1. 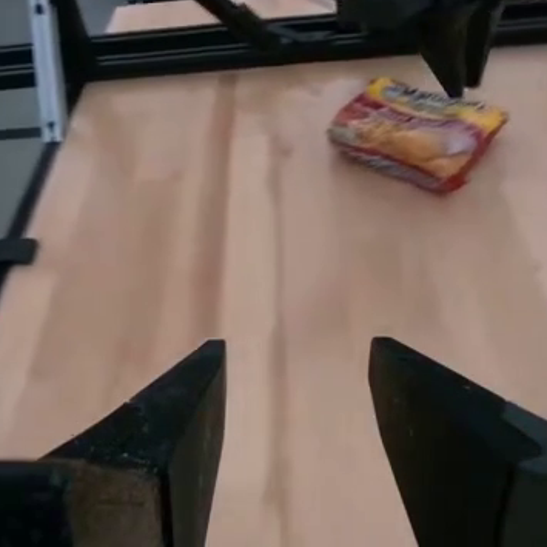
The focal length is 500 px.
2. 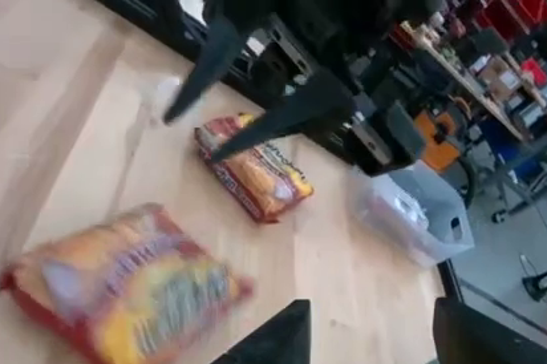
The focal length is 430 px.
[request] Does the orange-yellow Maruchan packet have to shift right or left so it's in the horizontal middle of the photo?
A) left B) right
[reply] B
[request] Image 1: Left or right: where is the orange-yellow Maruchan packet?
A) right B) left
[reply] A
